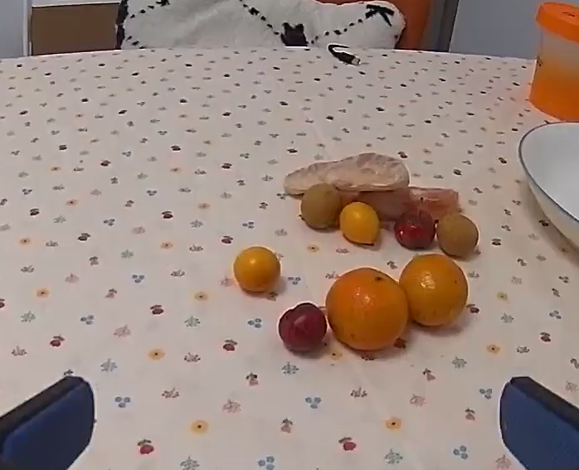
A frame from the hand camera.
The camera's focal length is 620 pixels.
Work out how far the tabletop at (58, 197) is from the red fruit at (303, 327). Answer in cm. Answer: About 20.4 centimeters.
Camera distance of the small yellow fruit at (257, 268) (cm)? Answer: About 33.4 centimeters.
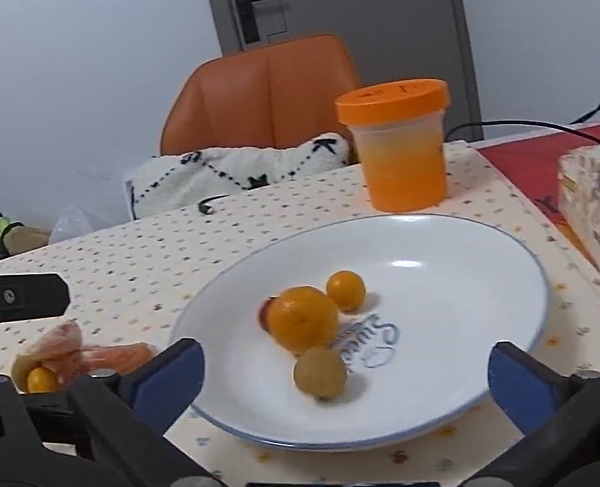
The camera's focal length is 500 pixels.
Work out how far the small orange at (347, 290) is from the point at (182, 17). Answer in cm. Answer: About 161.8 centimeters.
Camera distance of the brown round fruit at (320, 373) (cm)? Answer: About 24.3 centimeters.
